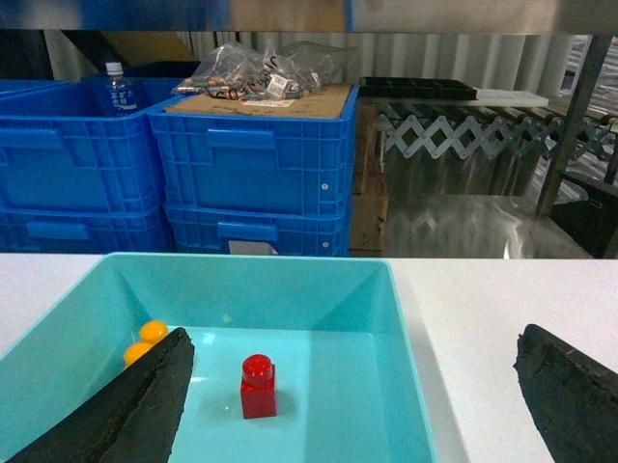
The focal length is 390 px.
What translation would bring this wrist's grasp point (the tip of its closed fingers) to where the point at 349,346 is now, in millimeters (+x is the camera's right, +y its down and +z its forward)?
(31, 97, 341)

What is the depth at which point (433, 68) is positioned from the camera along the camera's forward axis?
1.966 m

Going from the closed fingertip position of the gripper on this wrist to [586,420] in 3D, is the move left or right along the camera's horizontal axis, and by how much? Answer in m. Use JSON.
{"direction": "right", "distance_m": 0.045}

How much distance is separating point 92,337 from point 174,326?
94mm

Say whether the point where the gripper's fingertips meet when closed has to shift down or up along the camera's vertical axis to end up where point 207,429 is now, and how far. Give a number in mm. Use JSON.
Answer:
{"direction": "down", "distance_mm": 148}

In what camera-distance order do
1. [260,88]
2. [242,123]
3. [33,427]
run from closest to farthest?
[33,427] < [242,123] < [260,88]

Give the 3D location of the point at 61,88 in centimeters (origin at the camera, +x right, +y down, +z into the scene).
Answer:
(-55.2, -33.7, 85.1)

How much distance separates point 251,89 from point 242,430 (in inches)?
25.26

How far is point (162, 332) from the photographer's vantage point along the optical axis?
38.1 cm

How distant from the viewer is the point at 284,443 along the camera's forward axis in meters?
0.341

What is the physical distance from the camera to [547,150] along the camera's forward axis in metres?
1.501

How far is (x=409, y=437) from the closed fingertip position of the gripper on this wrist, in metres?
0.217

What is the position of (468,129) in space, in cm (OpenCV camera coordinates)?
(59.4, -42.9, 148.4)

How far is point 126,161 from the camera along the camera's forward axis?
606 millimetres

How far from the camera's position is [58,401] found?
345mm

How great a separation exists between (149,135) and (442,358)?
54.4 cm

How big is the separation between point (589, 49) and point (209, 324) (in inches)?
50.95

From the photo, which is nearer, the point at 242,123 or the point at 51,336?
the point at 51,336

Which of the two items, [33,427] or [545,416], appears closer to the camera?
[545,416]

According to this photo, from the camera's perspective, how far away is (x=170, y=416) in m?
0.087

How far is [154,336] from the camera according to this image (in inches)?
14.71

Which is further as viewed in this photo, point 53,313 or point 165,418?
point 53,313

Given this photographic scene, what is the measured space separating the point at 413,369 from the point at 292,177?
0.408 metres

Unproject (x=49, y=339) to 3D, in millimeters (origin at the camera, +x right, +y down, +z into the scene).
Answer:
(-227, 84, 335)

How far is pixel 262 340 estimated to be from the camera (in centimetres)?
44.9

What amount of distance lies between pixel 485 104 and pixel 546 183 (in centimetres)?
42.6

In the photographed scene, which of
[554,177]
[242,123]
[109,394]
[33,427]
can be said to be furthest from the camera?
[554,177]
